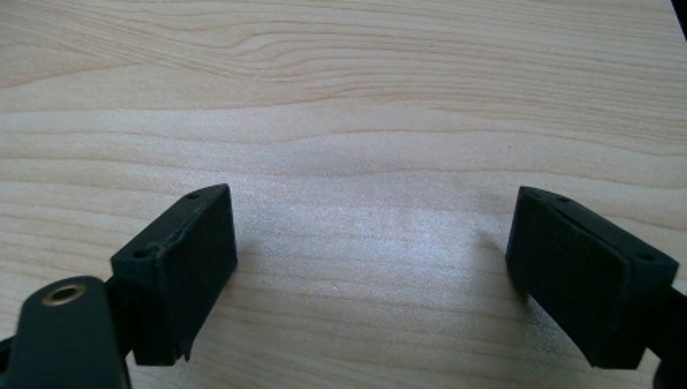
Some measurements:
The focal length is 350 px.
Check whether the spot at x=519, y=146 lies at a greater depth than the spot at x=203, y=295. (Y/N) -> Y
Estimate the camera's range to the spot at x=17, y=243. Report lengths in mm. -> Its depth is about 103 mm.
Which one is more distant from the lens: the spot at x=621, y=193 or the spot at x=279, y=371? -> The spot at x=621, y=193 lies farther out.
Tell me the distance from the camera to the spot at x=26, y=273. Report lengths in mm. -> Maybe 99 mm.
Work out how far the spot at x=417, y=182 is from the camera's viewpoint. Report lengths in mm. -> Approximately 114 mm.
